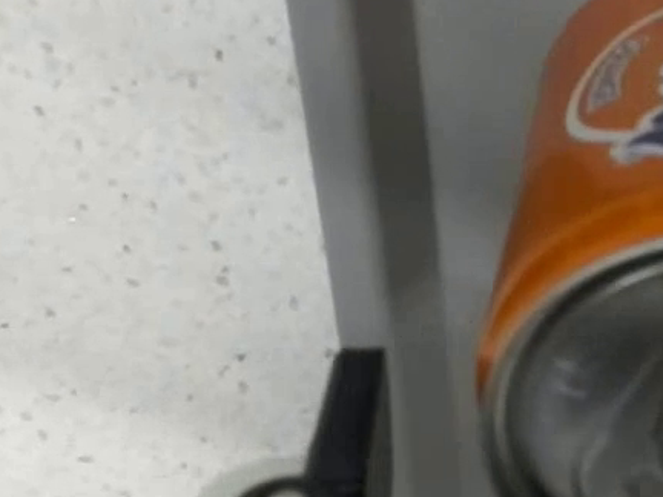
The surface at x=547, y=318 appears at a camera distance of 12 cm.
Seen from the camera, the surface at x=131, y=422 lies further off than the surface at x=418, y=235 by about 5 cm.
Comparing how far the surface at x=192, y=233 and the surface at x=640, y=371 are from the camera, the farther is the surface at x=192, y=233.
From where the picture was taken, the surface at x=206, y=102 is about 23 cm away.
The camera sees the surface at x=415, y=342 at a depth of 24 cm.
